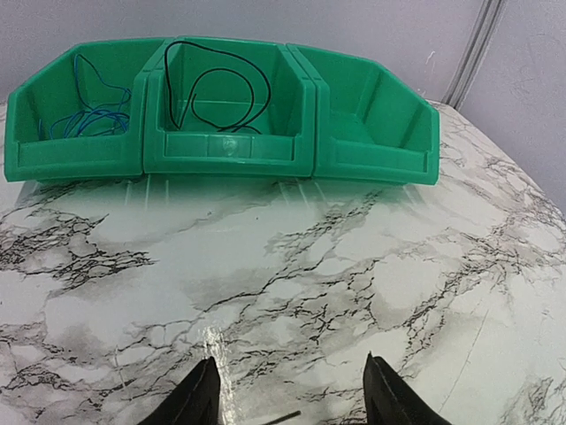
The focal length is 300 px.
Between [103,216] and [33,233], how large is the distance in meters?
0.06

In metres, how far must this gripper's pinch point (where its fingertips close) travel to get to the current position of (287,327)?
0.07

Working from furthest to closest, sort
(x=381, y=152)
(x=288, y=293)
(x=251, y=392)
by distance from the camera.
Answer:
1. (x=381, y=152)
2. (x=288, y=293)
3. (x=251, y=392)

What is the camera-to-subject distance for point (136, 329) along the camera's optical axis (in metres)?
0.14

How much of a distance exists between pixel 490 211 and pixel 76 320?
0.38 meters

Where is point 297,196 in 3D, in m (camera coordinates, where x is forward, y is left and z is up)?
(0.238, -0.007, 0.018)

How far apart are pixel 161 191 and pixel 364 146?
0.528ft

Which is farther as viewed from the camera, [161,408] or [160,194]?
[160,194]

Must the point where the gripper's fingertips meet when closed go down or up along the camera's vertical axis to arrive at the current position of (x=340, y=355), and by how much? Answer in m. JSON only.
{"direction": "down", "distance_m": 0.022}

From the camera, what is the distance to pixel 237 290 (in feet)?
0.56

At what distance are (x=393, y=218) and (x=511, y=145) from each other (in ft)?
1.46

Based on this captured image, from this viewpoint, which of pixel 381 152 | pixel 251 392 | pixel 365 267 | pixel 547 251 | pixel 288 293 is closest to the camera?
pixel 251 392

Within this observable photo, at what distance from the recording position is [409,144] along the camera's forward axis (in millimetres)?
268

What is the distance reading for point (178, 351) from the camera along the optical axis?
136mm

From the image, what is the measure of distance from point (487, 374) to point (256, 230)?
190 millimetres

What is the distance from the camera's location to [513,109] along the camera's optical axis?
451 millimetres

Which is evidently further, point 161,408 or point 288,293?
point 288,293

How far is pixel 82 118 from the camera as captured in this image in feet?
0.87

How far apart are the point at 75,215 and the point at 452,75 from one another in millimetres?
709

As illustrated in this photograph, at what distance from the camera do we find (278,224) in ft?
0.70

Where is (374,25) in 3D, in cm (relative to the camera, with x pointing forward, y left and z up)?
(42.9, -14.9, 33.4)

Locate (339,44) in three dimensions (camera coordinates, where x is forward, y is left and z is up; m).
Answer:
(0.444, -0.086, 0.294)

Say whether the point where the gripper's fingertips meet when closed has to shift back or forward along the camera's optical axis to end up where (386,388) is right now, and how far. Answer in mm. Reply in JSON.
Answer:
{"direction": "back", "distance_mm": 24}

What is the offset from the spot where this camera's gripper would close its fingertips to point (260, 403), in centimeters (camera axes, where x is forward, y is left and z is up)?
(3.3, 1.5, -3.6)

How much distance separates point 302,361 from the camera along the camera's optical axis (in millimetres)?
146

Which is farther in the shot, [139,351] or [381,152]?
[381,152]

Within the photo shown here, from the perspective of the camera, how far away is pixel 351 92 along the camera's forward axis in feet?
1.14
